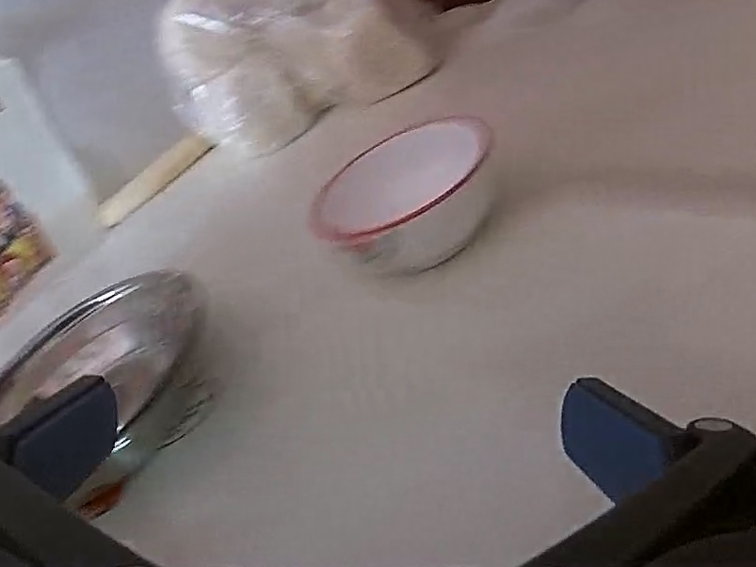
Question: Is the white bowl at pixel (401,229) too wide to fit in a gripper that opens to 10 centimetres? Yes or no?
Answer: no

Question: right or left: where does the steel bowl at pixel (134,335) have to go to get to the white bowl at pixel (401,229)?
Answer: right

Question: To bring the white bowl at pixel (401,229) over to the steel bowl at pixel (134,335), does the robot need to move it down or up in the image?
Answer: down

